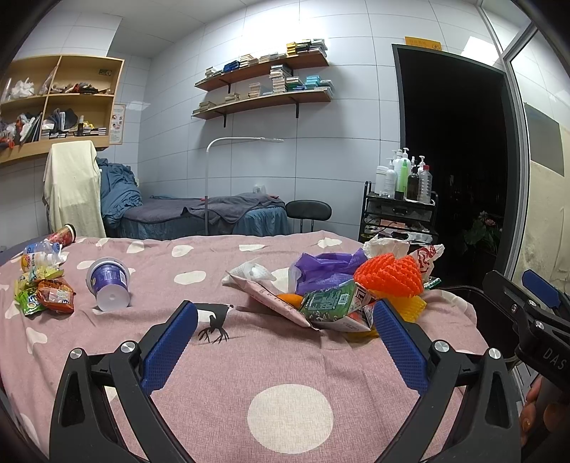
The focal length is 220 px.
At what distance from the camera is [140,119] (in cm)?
226.3

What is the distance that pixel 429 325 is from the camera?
0.725 feet

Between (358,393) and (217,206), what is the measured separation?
1.073 metres

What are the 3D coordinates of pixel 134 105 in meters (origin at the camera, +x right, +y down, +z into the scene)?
(-2.137, -1.884, 2.100)

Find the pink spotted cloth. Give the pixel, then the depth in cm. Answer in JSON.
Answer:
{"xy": [249, 374], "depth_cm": 17.8}

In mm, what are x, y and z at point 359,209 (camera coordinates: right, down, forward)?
(504, -200, 1416)

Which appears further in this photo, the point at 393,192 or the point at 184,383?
the point at 393,192

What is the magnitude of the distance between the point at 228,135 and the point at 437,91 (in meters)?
1.774

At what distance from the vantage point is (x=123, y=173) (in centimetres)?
194.8

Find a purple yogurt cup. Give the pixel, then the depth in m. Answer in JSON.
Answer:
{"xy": [109, 283], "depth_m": 0.254}

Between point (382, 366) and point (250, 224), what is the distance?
0.995m

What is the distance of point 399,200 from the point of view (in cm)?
86.6

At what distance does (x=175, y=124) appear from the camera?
1971 mm

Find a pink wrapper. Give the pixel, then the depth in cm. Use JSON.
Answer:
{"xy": [274, 303], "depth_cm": 24.5}

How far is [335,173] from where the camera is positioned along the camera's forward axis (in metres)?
1.431

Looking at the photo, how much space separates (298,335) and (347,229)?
1322 millimetres

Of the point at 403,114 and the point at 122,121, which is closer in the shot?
the point at 403,114

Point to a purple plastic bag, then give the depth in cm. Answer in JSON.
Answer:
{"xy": [324, 267], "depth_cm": 36.6}

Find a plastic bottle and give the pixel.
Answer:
(41, 255)

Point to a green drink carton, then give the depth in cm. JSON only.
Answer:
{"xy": [330, 299], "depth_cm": 25.3}

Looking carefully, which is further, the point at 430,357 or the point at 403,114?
the point at 403,114

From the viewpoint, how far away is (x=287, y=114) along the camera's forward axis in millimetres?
1459
